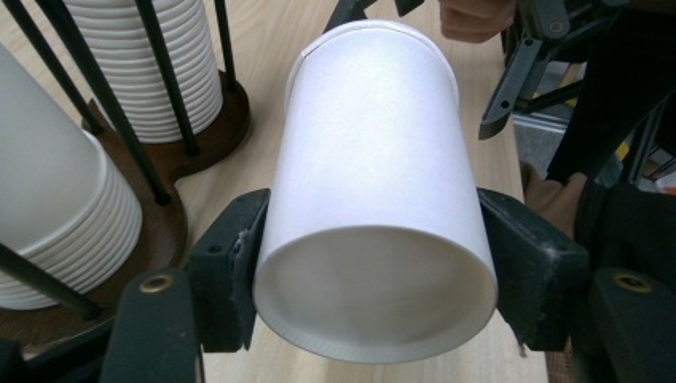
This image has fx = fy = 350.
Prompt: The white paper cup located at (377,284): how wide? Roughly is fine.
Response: 47 millimeters.

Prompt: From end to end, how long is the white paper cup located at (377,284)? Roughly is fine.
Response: 93 millimeters.

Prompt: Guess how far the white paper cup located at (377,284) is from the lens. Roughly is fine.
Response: 75 millimeters.

